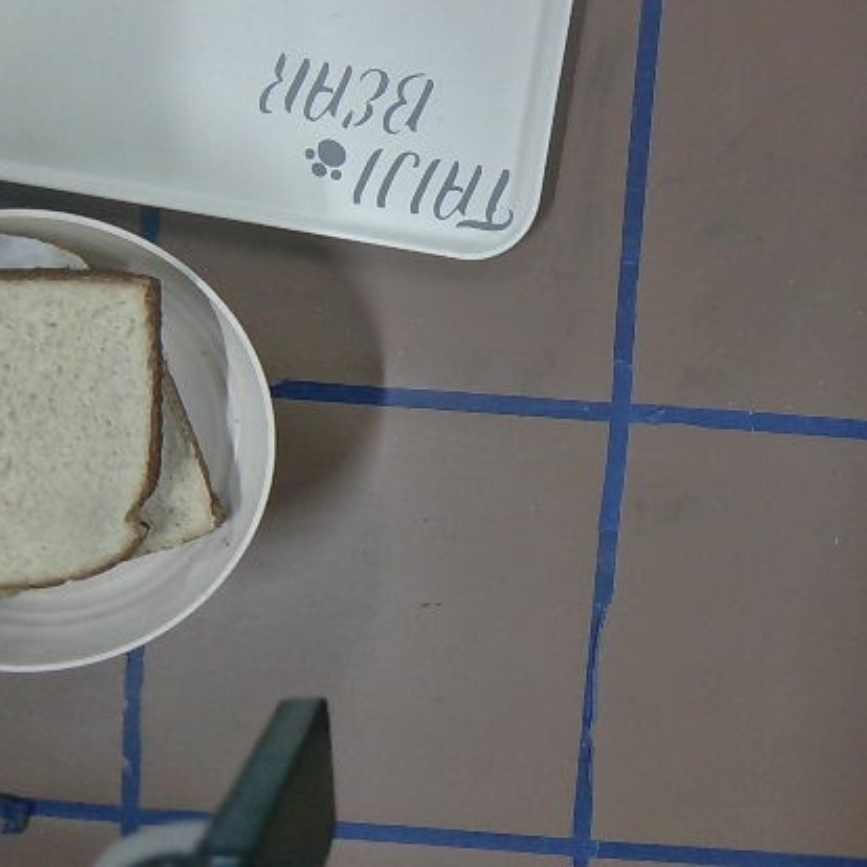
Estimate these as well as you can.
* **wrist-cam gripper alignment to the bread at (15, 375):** Left 24.3 centimetres and up 2.4 centimetres
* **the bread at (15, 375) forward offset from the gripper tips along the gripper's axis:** 26.4 centimetres
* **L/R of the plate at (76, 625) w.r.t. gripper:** Left
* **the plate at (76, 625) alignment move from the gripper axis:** Left 25.1 centimetres and down 10.9 centimetres
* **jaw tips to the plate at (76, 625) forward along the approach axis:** 31.8 centimetres
